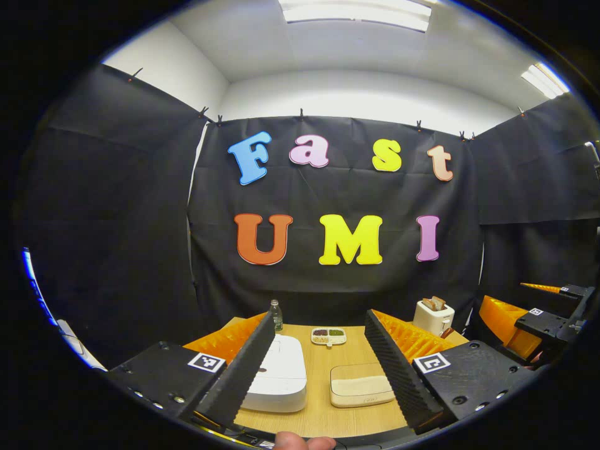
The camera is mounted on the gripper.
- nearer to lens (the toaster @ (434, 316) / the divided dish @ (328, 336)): toaster
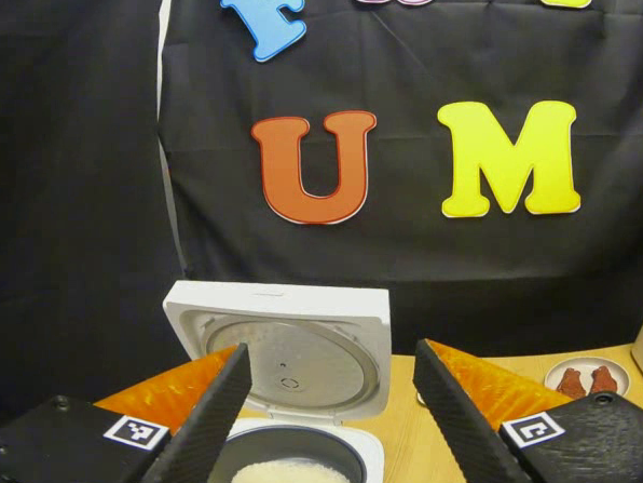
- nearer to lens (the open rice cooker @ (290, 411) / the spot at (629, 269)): open rice cooker @ (290, 411)
